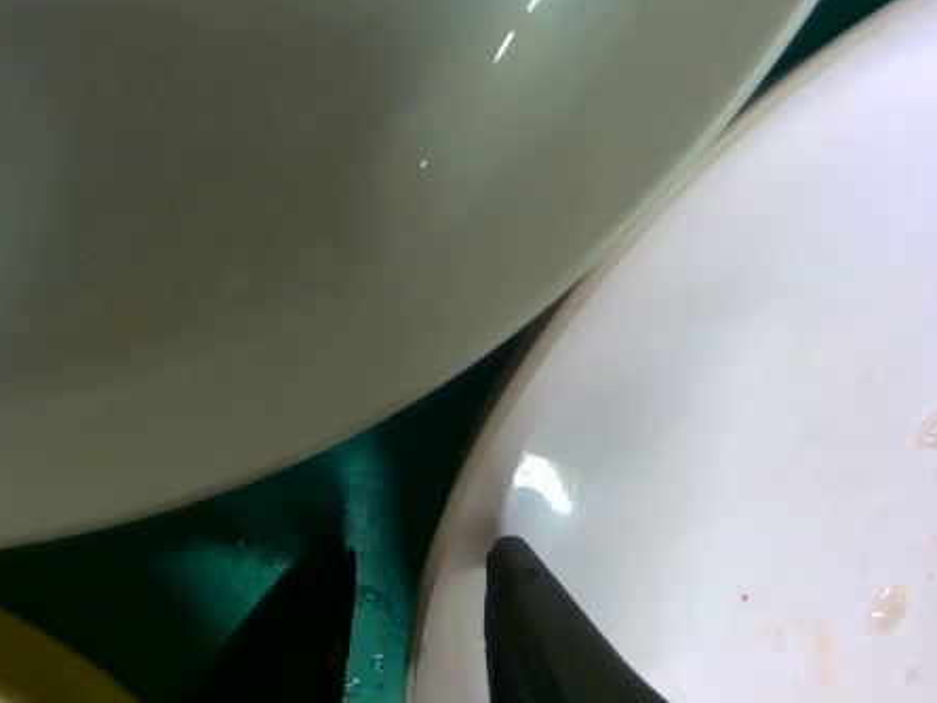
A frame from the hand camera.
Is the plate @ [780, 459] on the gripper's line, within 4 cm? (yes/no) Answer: No.
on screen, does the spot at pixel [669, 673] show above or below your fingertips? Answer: Below.
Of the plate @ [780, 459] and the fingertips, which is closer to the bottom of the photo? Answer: The fingertips.
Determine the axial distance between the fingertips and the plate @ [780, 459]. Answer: 19 mm.
